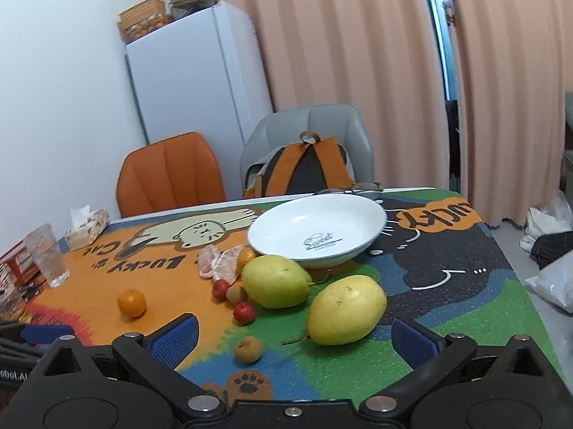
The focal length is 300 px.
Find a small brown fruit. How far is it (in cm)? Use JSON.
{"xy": [248, 349], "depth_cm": 27.4}
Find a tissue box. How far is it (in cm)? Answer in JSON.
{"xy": [86, 225], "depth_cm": 67.1}
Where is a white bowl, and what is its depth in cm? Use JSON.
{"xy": [317, 227], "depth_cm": 49.4}
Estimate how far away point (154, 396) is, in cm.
5.6
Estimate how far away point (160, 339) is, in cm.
9.9
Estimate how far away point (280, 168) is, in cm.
91.6
